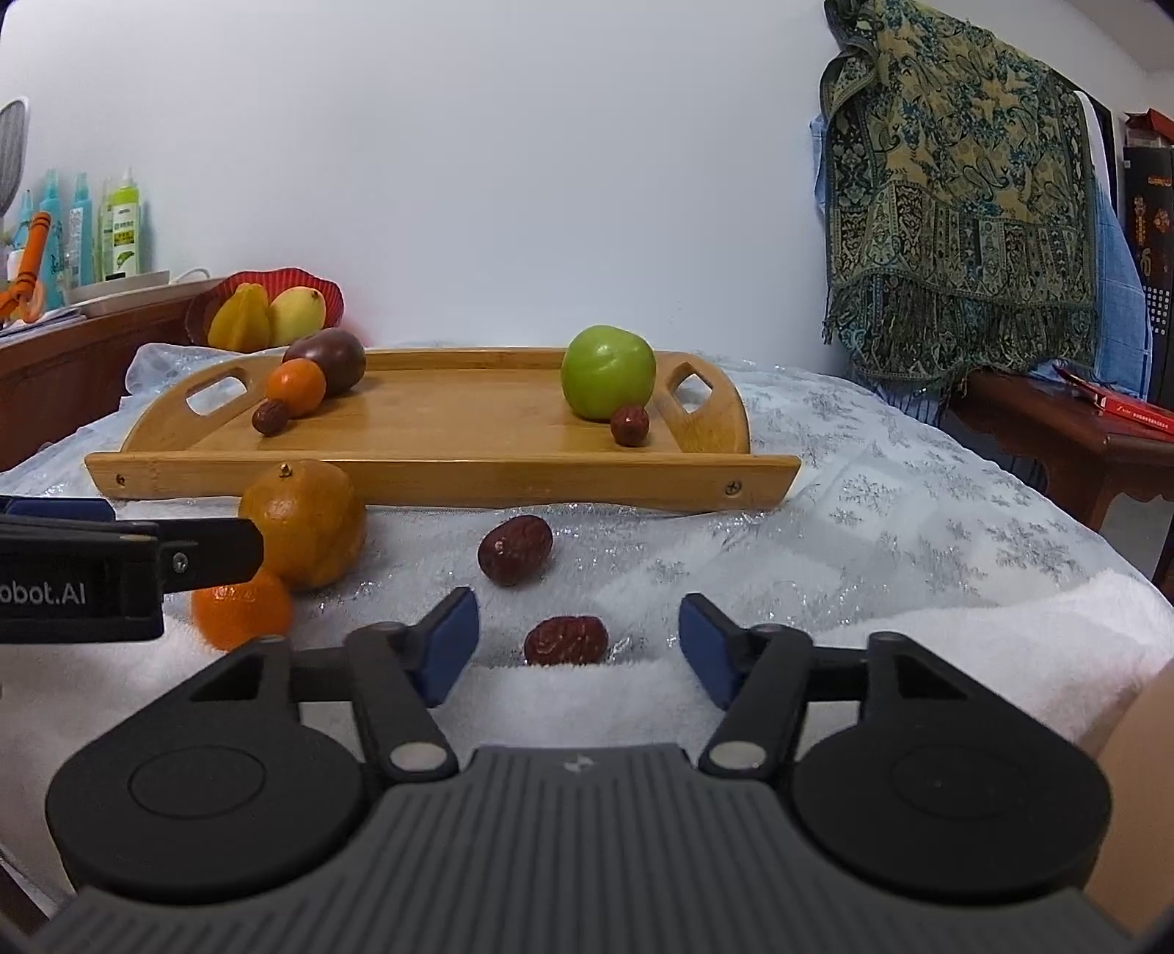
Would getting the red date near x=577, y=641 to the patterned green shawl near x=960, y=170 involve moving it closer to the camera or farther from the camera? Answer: Farther
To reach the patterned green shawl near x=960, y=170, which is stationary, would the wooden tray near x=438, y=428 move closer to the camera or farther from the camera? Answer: Farther
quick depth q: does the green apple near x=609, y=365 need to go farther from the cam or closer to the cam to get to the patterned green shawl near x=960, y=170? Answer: Farther
